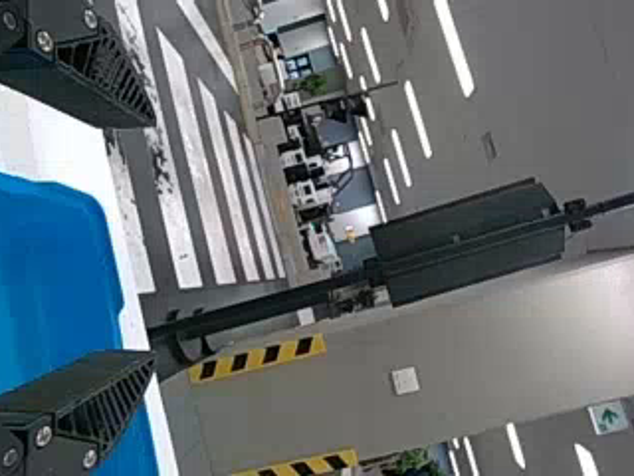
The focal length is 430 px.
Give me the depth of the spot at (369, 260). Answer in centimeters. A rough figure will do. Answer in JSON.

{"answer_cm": 167}

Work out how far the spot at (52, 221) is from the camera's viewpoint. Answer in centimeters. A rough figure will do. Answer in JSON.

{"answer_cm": 42}

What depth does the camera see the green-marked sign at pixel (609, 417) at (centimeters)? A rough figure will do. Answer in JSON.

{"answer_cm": 309}

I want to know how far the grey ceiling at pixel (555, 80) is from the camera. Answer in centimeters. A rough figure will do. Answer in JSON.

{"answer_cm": 291}

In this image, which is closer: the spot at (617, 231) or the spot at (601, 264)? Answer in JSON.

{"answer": "spot at (601, 264)"}

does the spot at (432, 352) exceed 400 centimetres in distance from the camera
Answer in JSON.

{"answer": false}

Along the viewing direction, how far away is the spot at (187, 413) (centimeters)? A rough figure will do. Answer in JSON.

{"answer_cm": 228}

